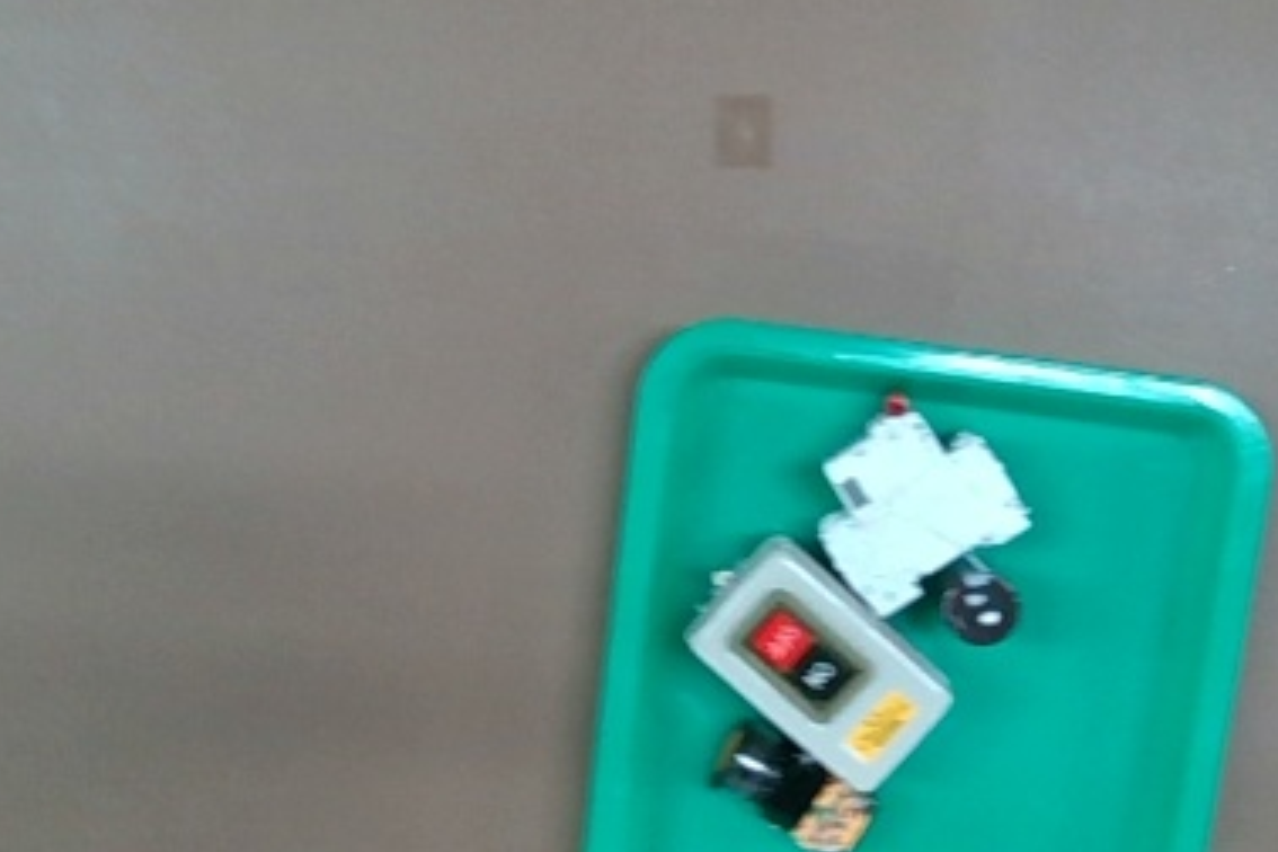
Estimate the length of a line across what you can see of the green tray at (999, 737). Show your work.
True size ~ 26.2 cm
Edge pixels: (604, 687), (1217, 765)
Size in pixels = sqrt((1217 - 604)**2 + (765 - 687)**2) = 618 px
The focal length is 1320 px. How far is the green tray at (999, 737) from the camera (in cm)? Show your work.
Distance from the camera = focal length * true size / size in pixels = 1320 * 26.2 / 618 = 56.0 cm
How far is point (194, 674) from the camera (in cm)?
58.3
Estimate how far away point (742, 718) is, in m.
0.573
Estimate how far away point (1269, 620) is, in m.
0.575
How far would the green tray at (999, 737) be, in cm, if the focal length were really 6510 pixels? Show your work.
Distance from the camera = focal length * true size / size in pixels = 6510 * 26.2 / 618 = 276.0 cm
